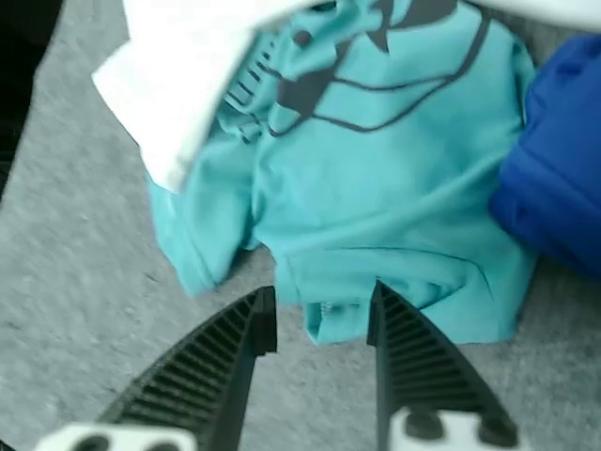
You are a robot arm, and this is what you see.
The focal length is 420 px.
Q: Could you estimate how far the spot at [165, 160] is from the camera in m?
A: 0.238
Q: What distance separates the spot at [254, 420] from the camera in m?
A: 0.251
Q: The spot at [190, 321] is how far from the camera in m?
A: 0.273
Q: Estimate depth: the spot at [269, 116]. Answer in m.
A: 0.217
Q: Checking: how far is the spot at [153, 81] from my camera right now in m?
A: 0.251
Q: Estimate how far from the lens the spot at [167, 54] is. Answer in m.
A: 0.246
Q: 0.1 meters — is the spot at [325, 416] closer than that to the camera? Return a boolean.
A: False
